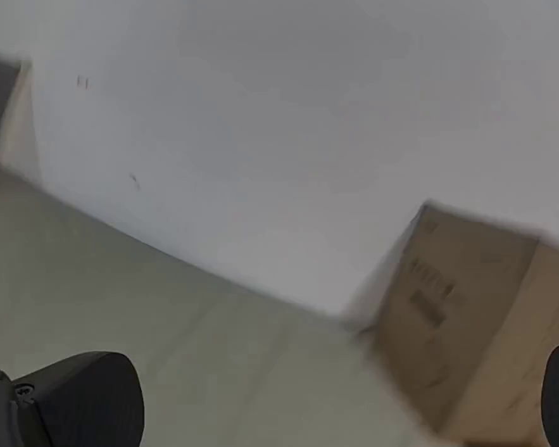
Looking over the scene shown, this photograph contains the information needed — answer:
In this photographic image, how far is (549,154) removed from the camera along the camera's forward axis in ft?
3.549

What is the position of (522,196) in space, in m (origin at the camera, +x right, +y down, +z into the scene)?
(0.886, -0.081, 1.114)

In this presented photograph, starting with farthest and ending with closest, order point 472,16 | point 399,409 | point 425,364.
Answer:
point 472,16 → point 425,364 → point 399,409

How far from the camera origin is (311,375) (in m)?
0.777

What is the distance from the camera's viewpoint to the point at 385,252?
1.167 m

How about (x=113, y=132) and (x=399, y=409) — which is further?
(x=113, y=132)

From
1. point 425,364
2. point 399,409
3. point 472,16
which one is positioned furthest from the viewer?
point 472,16

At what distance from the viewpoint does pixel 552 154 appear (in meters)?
1.081

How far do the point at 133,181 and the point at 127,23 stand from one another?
0.552 meters

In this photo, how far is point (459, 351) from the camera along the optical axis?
706 millimetres

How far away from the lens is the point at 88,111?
44.18 inches

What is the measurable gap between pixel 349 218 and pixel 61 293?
852 mm

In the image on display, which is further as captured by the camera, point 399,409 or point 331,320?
point 331,320

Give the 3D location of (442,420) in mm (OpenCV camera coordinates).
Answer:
(332, 438, 657)

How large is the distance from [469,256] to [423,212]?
0.354 meters

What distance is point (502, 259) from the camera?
671 mm

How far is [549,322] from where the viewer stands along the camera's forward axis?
572 millimetres

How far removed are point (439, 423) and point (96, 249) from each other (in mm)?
958

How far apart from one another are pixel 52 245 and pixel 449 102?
1.275m

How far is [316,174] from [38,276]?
2.733 ft

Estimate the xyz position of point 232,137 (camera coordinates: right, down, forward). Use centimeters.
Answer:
(-15.5, -27.1, 112.2)

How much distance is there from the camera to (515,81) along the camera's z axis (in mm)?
1045
